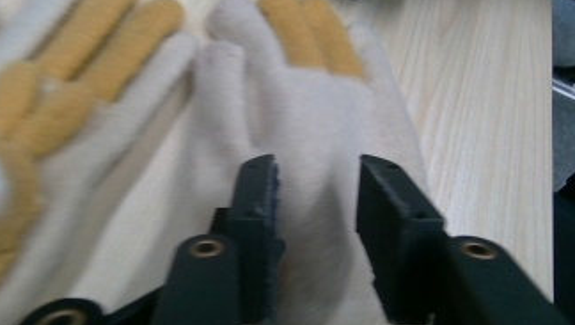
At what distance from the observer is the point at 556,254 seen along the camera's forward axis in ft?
0.933

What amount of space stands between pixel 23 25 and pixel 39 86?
0.035 m

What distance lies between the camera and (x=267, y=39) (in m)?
0.154

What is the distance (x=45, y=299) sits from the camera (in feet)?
0.387

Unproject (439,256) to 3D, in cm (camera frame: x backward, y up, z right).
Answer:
(-7.3, -1.8, 2.9)

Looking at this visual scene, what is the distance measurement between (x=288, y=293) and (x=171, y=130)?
0.275 ft

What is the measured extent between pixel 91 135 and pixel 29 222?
3.5 cm

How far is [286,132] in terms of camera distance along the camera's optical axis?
0.124 meters

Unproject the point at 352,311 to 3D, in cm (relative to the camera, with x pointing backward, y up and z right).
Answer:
(-12.1, -4.7, 2.0)

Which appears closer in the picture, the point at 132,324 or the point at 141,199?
the point at 132,324

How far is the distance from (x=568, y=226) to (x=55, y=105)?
35.0cm

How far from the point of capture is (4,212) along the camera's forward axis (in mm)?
104

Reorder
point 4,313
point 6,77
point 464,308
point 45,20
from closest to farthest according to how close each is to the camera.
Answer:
point 464,308 < point 4,313 < point 6,77 < point 45,20

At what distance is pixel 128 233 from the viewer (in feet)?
0.433

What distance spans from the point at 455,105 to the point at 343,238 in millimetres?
120

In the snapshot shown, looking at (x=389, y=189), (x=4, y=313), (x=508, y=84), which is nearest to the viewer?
(x=389, y=189)

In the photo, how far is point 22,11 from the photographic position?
0.152m

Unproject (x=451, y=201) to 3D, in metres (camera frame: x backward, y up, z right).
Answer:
(-0.165, -0.017, 0.070)

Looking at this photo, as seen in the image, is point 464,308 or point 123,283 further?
point 123,283

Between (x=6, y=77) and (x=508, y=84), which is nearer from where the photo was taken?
(x=6, y=77)

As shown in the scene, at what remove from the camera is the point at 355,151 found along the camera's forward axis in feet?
0.405

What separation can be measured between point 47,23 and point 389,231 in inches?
5.96

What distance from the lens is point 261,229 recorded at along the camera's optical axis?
2.91 inches
